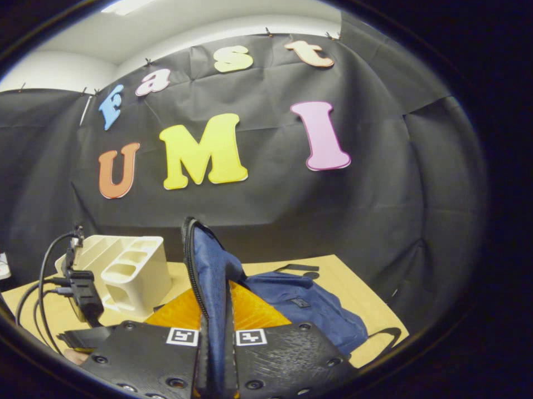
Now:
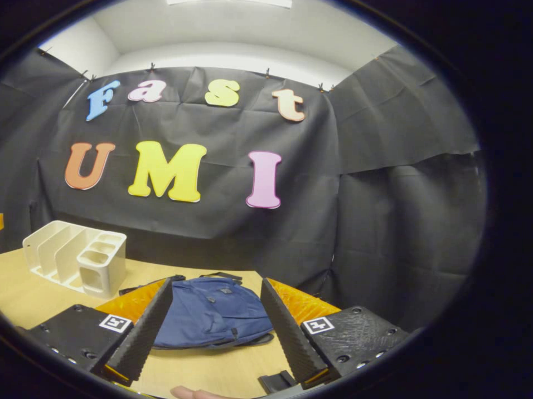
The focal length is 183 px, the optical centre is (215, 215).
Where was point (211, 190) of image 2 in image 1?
[259, 160]
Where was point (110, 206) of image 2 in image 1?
[149, 207]
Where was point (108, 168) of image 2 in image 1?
[138, 168]
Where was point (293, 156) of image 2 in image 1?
[343, 103]
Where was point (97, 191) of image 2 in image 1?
[134, 195]
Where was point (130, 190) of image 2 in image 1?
[166, 185]
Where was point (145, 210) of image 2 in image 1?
[187, 203]
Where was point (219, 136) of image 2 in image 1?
[248, 98]
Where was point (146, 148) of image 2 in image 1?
[171, 135]
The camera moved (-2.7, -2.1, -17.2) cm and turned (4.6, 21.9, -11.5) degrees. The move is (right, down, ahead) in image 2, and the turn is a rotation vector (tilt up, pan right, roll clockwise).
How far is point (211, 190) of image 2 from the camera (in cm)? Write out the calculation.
Match in image 1: (259, 160)
Lens distortion: too large to triangulate
Depth ≈ 79.4 cm
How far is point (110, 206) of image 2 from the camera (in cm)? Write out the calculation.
Match in image 1: (149, 207)
Lens distortion: too large to triangulate
Depth ≈ 77.2 cm
